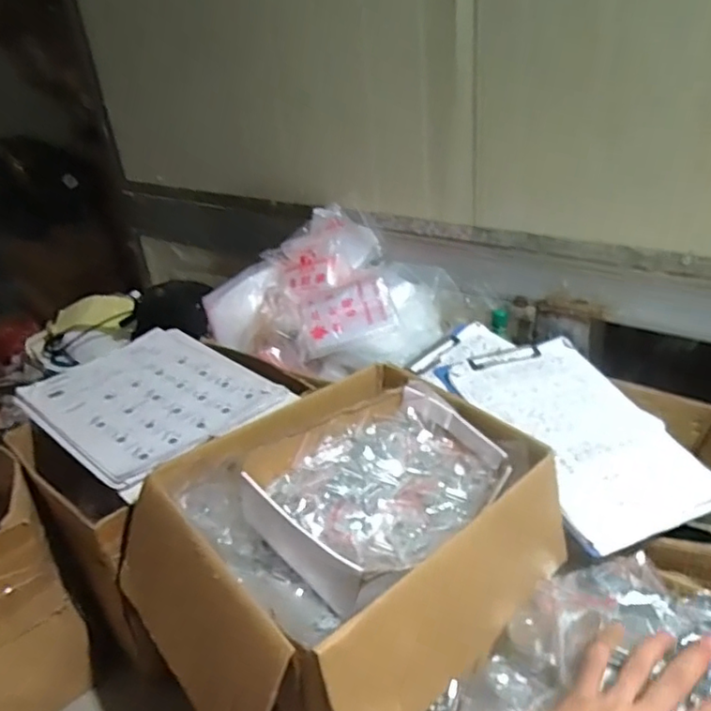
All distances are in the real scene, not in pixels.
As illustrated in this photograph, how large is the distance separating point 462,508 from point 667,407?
41.5cm

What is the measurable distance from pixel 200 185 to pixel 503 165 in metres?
0.736

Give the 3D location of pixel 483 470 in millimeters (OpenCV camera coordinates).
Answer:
(132, 118, 612)

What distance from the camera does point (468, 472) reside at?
0.613m

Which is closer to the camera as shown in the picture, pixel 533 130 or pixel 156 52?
pixel 533 130

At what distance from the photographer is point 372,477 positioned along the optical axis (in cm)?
58.9

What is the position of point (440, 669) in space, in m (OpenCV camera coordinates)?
(0.069, 0.257, 0.486)

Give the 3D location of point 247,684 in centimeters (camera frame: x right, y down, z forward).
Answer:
(-7.6, 23.0, 41.6)

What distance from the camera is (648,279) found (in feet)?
2.462

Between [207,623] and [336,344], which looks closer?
[207,623]

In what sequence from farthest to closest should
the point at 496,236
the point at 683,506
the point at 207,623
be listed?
the point at 496,236 > the point at 683,506 > the point at 207,623

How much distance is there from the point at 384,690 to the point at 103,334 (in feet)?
3.453

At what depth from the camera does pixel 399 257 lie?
964 millimetres

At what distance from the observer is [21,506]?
1.992 feet

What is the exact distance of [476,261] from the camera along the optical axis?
0.893 meters

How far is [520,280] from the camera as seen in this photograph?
34.23 inches

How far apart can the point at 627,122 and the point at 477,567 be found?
1.766 ft

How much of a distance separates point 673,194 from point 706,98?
106 mm

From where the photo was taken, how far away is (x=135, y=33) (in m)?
1.190

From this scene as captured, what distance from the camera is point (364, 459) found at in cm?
60.6

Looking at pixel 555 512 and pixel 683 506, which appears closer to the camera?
pixel 555 512

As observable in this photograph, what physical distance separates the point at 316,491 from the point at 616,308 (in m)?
0.487

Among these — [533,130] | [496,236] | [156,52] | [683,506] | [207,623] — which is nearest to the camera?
[207,623]
